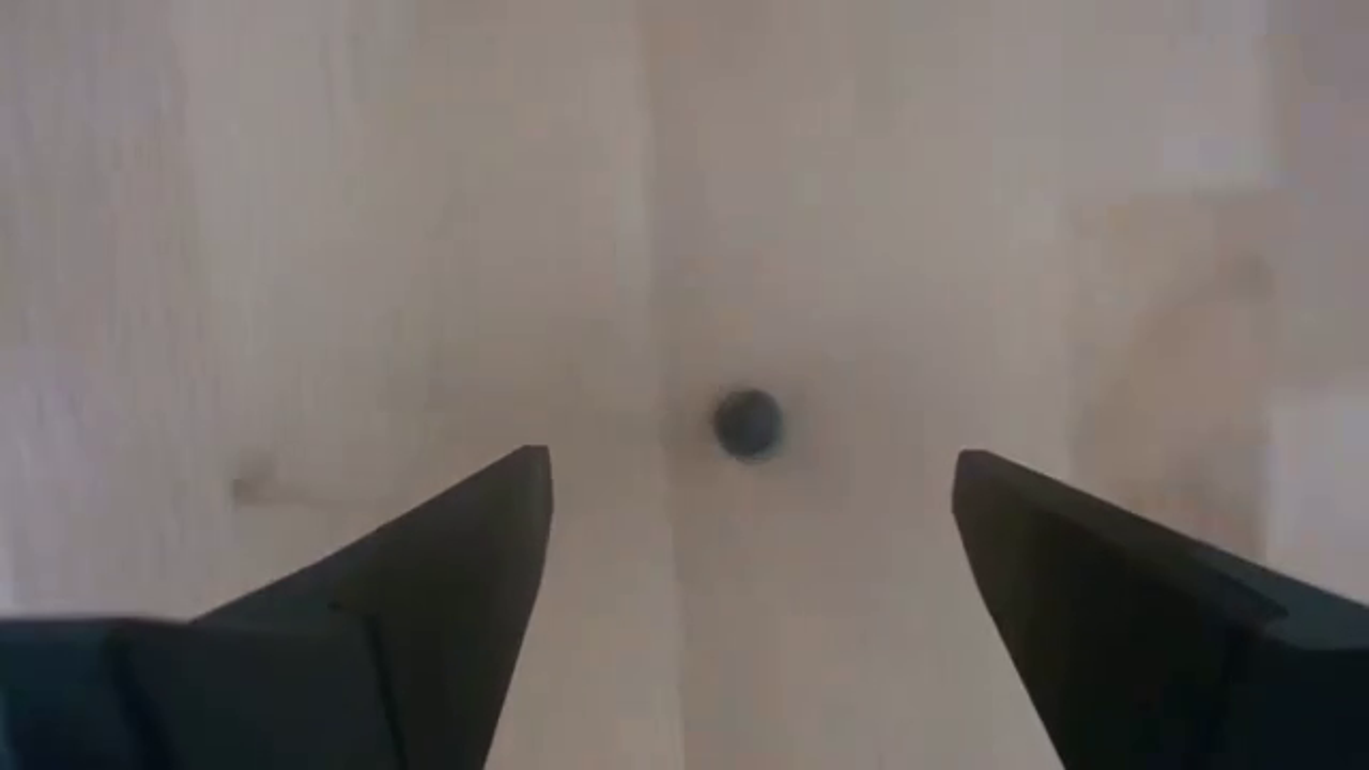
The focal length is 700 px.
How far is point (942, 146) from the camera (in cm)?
15.1
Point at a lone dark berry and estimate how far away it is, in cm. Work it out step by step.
Position in the image: (747, 420)
Endpoints: (747, 388), (747, 460)
Size in pixels = 460 - 388 = 72 px
Real size ~ 1.6 cm
Distance from the camera = focal length * real size / size in pixels = 700 * 1.6 / 72 = 15.6 cm
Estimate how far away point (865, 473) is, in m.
0.16
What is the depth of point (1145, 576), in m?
0.07
